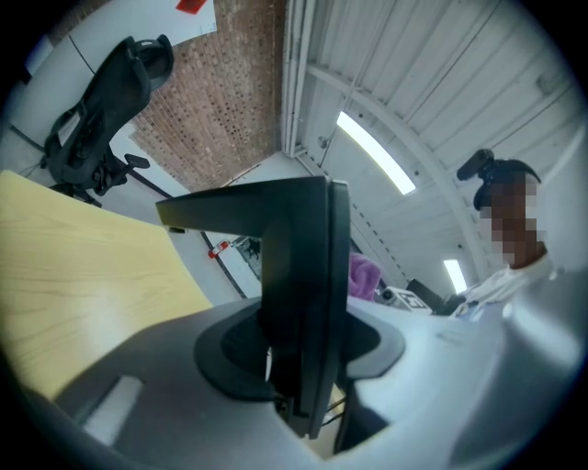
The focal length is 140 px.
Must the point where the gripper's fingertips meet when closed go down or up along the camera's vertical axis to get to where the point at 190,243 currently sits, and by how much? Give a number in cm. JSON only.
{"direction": "down", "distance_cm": 16.8}

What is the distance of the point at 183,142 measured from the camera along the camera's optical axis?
1.327 meters

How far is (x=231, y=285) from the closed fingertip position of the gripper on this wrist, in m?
2.715

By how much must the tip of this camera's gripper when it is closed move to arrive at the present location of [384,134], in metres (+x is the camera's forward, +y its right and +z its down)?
(1.156, 1.034, -1.179)

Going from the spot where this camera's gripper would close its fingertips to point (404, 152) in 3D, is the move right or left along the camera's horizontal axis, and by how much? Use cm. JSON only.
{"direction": "right", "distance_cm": 122.7}

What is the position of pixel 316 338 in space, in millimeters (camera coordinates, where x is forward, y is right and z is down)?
(67, 12, 62)

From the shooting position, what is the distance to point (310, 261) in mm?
68

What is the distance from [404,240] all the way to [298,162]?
102.48 inches

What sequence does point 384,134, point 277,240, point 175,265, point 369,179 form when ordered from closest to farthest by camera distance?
point 277,240, point 175,265, point 384,134, point 369,179

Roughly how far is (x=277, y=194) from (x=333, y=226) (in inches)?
1.32

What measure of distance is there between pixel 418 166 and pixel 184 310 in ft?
6.959

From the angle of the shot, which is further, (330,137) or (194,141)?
(330,137)

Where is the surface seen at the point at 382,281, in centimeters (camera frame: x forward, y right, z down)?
(279.7, 201.7, 118.8)

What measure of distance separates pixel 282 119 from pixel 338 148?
1.119 metres

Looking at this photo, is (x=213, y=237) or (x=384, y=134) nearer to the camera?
(x=384, y=134)

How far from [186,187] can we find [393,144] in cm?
310.6

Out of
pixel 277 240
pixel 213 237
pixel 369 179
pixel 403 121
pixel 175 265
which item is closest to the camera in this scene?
pixel 277 240

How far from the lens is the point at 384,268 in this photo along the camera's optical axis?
249.8 centimetres

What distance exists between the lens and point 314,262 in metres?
0.068

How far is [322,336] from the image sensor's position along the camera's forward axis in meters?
0.067

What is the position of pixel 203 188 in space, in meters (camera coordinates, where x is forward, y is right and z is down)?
(2.285, -1.739, -0.789)

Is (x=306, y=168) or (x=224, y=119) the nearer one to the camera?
(x=224, y=119)

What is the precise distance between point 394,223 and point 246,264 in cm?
272.2

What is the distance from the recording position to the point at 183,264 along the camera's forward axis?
0.449 m

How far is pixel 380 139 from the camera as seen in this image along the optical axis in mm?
1354

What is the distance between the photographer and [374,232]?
2581 millimetres

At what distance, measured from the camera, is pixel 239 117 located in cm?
157.2
